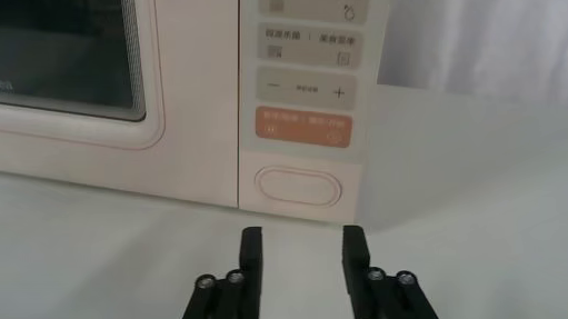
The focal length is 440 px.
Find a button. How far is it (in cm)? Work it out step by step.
Position in the image: (290, 185)
Opposite edges: (254, 179), (341, 192)
Apparent size = sqrt((341 - 254)^2 + (192 - 179)^2) = 88 px
True size: about 5.8 cm
Depth = focal length * true size / apparent size = 440 * 5.8 / 88 = 29.0 cm
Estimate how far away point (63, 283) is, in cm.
26.2
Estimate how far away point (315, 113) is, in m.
0.26
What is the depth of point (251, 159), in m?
0.29
